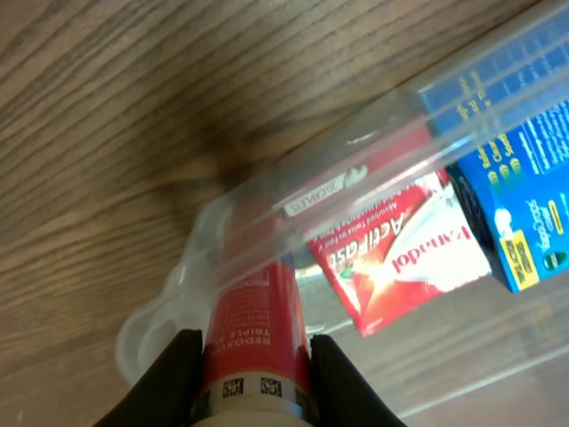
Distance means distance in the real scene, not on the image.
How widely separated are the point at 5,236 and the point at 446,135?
0.766 ft

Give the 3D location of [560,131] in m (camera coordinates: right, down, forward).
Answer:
(0.113, -0.034, 0.166)

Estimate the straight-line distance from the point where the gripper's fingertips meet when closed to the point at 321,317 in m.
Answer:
0.156

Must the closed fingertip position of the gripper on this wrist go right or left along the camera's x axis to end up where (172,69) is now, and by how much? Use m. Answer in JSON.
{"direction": "left", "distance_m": 0.044}

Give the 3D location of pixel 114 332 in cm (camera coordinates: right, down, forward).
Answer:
(-10.9, 7.6, 23.7)

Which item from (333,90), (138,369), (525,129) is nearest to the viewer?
(525,129)

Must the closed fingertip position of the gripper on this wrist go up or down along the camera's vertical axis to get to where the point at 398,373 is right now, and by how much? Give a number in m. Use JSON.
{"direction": "down", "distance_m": 0.075}

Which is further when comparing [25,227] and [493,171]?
[25,227]

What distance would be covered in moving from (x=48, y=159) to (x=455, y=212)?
7.93 inches

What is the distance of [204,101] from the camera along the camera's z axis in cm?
18.5

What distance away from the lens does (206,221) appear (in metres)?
0.209

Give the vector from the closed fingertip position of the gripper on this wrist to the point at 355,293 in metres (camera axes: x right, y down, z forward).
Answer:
(0.043, 0.005, 0.097)

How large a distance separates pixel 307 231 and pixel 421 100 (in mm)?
82

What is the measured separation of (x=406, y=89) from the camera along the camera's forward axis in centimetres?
19.1

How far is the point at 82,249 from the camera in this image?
211mm

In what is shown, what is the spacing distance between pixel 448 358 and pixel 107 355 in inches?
8.95

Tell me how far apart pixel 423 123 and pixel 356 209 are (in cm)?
4.5

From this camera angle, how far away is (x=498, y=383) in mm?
279

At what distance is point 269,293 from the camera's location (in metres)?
0.100

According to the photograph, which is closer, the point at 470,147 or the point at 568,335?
the point at 470,147

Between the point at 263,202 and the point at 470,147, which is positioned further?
the point at 263,202

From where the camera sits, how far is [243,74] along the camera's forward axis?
0.182 m

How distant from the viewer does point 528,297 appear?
24.9 centimetres

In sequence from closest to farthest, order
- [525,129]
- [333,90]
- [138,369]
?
[525,129] < [333,90] < [138,369]

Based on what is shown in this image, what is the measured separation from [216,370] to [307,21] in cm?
15.6

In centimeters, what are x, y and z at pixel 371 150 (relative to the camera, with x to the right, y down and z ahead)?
(4.2, -3.1, 19.0)

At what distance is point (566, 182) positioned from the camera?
0.175 m
